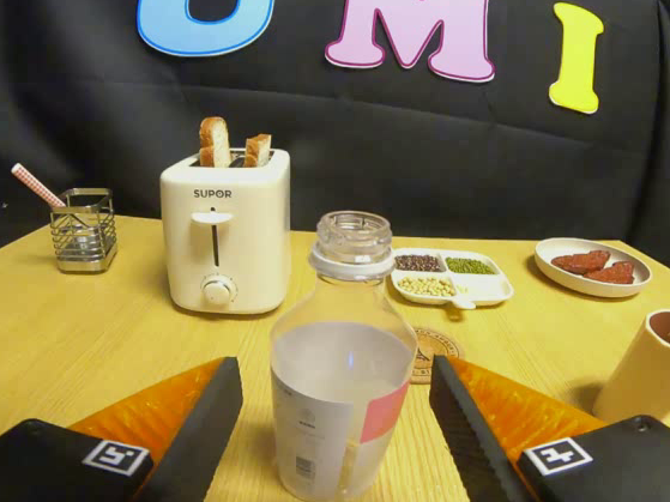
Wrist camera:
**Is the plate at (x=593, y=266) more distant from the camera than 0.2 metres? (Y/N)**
Y

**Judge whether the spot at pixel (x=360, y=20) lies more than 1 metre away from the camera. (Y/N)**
N

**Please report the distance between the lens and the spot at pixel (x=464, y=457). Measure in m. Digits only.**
0.100

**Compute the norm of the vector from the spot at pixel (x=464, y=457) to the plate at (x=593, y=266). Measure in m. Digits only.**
0.556

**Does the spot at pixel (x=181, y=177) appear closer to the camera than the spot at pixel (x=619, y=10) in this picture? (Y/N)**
Y

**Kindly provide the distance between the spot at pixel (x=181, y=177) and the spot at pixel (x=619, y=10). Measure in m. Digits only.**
1.154

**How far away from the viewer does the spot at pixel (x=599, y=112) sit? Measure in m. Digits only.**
0.747

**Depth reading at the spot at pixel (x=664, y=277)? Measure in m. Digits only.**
0.503

